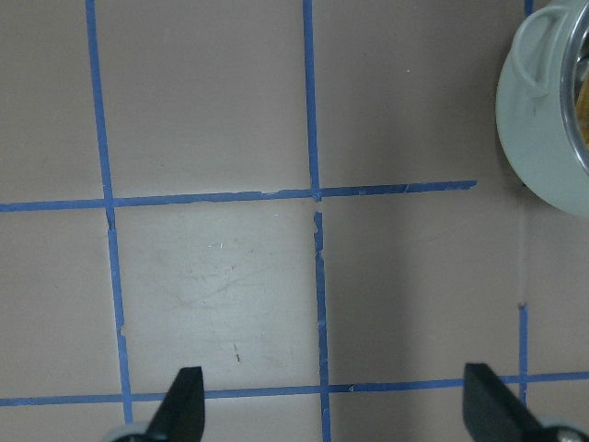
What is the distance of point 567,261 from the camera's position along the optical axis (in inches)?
19.52

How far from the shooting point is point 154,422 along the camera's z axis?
113mm

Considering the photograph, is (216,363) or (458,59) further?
(216,363)

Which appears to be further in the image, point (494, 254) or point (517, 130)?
point (494, 254)

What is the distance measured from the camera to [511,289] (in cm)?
49.9

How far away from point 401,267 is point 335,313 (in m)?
0.094

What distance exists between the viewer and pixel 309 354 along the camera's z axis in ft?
1.664

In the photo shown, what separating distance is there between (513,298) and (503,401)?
1.412ft

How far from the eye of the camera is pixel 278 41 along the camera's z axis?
0.467 meters

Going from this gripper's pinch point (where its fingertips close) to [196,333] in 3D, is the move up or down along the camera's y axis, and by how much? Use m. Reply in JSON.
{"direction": "down", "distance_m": 0.074}

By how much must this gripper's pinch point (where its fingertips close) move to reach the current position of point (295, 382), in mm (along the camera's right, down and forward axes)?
(-14, 134, 351)

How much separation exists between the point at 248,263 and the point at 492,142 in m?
0.310

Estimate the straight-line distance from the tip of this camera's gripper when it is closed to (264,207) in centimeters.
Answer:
33.9

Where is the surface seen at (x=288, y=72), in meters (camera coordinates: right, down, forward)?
(-0.009, -0.166, 0.471)

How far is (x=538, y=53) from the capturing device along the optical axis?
1.208ft

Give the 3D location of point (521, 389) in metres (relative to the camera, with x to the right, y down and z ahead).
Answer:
(0.271, 0.201, 0.513)

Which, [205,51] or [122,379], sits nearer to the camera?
[205,51]

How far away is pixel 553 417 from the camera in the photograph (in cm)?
51.8

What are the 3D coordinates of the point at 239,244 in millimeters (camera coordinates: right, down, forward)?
(-66, 25, 492)

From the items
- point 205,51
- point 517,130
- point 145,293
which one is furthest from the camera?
point 145,293

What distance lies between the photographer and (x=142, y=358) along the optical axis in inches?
19.99

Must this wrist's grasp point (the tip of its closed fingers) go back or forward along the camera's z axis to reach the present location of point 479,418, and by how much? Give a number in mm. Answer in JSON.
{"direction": "back", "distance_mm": 27}

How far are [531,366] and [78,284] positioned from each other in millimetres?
545

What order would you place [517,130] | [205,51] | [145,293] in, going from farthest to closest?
[145,293]
[205,51]
[517,130]

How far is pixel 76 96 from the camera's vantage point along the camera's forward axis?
1.553 ft

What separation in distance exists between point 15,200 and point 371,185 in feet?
1.335

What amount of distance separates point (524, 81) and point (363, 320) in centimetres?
29.8
